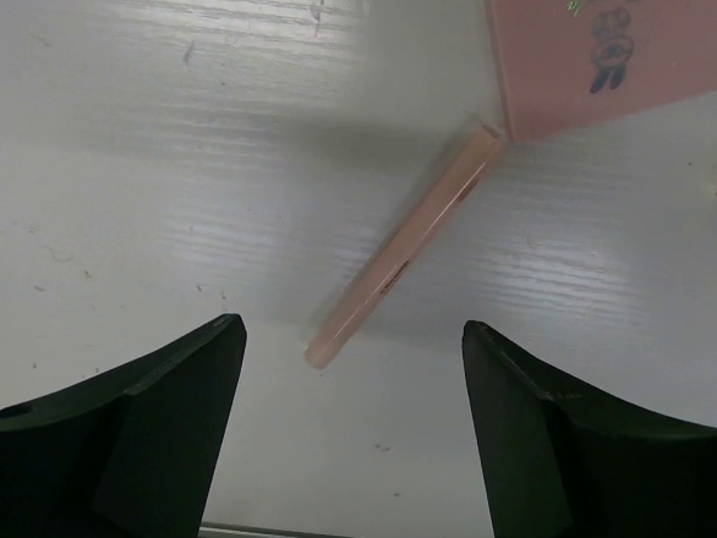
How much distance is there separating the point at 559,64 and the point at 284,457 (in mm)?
235

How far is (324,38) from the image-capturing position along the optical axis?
172 millimetres

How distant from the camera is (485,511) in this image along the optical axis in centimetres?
28.5

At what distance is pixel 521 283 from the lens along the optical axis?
0.21 meters

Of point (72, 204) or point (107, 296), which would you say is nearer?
point (72, 204)

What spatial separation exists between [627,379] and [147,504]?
0.23m

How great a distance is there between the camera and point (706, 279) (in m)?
0.21

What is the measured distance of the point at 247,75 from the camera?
0.18m

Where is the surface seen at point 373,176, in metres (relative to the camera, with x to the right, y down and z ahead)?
(0.006, -0.037, 0.194)

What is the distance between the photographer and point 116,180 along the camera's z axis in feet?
0.65

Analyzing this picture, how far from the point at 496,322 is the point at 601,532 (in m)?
0.16

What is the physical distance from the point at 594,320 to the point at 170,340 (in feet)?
0.66

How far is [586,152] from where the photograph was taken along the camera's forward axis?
18.5cm

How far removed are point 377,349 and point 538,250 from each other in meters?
0.09

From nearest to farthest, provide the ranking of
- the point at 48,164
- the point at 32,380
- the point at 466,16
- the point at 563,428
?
the point at 563,428 → the point at 466,16 → the point at 48,164 → the point at 32,380

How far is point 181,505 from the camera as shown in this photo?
0.337 feet

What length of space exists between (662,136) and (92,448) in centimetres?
20.7

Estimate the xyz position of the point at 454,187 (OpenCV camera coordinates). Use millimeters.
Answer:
(38, -32, 192)

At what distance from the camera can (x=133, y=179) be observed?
199 millimetres

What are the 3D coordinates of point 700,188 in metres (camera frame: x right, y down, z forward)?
(0.139, -0.032, 0.190)

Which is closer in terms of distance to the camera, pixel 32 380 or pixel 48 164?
pixel 48 164

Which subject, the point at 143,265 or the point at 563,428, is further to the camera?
the point at 143,265

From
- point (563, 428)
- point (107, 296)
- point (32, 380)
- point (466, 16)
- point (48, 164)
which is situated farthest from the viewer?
point (32, 380)
